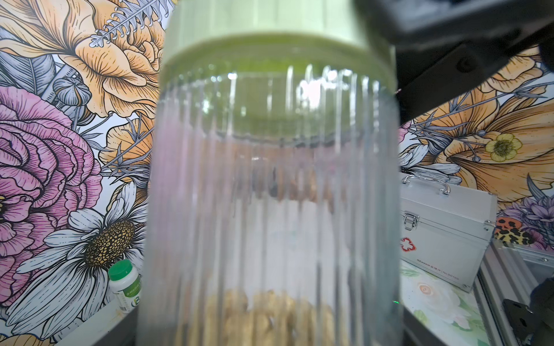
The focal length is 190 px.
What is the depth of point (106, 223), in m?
0.445
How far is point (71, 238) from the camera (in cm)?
39.6
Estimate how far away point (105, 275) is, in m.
0.455
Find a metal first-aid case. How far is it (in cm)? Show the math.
Position in the image: (443, 227)
Opposite edges: (430, 273), (451, 184)
Size in pixels = √((451 − 430)² + (273 − 184)²) = 91 px
Physical size ≈ 21.1 cm
Distance from the camera = focal length × physical size / size in pixels = 190 × 21.1 / 91 = 44.1 cm
